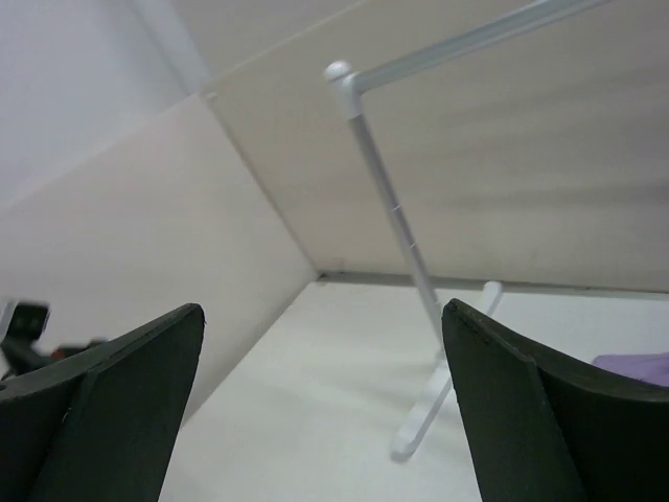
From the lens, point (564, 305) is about 0.696 meters away.
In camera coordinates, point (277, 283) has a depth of 1.126 meters.
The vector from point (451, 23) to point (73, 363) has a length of 0.651 meters.
